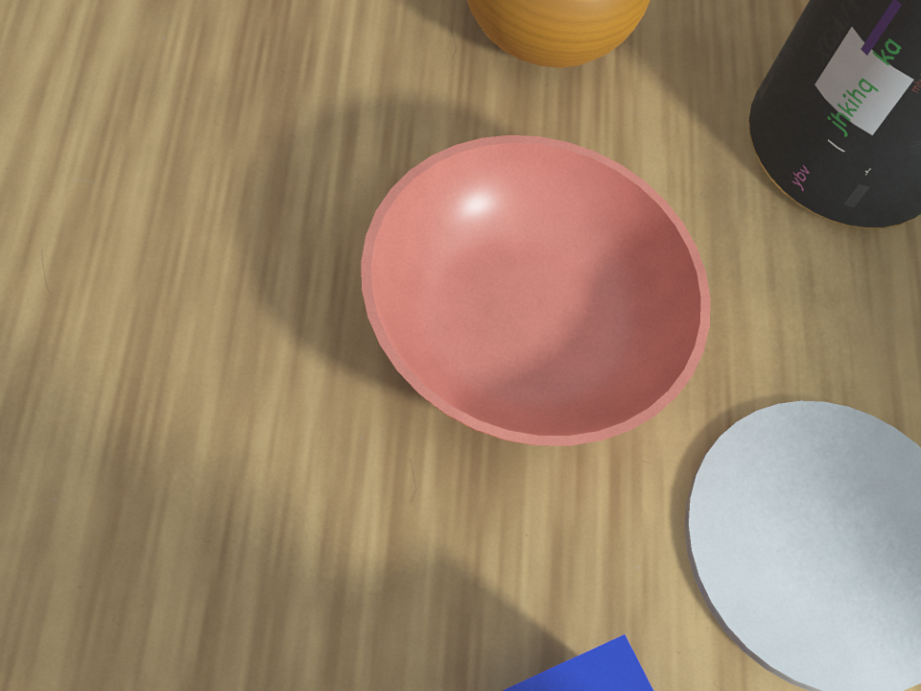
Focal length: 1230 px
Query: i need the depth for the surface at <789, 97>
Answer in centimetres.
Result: 40.8
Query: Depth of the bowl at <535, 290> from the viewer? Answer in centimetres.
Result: 39.6
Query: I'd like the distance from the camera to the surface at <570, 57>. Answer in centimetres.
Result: 41.7
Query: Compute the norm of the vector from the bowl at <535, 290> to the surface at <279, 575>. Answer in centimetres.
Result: 12.2
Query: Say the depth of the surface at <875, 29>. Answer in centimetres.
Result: 36.1
